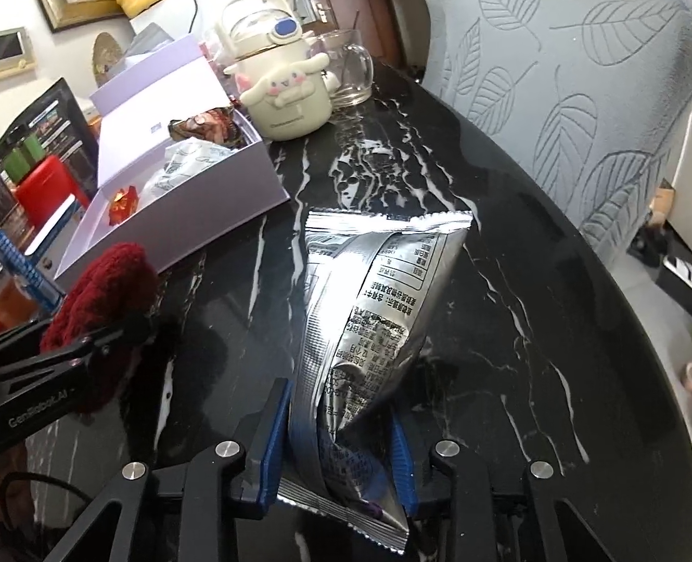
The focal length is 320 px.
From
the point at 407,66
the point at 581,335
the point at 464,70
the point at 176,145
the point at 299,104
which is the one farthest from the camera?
the point at 407,66

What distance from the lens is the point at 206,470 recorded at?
0.062 m

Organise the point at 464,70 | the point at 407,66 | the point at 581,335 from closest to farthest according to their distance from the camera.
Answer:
1. the point at 581,335
2. the point at 464,70
3. the point at 407,66

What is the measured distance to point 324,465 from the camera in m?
0.081

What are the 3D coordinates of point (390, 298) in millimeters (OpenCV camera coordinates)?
(13, 5, 90)

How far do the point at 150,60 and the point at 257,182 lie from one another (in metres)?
0.452

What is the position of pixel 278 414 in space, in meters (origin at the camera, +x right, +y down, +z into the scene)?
(-0.020, 0.040, 0.090)

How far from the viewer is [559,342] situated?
12.4cm

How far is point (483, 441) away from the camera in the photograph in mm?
107

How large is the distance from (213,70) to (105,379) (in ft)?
1.597

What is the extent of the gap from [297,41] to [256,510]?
1.232 ft

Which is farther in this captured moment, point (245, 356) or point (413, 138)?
point (413, 138)

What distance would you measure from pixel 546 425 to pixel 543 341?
0.134 feet

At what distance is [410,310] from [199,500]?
0.242 feet

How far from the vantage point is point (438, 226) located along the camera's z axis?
0.326 ft

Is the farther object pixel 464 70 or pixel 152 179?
pixel 464 70

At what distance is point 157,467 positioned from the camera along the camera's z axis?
0.419 feet

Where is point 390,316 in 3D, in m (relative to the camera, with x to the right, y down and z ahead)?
(0.012, 0.010, 0.088)

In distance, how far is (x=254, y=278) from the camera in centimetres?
20.4

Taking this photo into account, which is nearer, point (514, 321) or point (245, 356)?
point (514, 321)

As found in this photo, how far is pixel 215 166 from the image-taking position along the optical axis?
214mm

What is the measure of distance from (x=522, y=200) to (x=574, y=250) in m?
0.054

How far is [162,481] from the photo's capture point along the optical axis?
0.060m
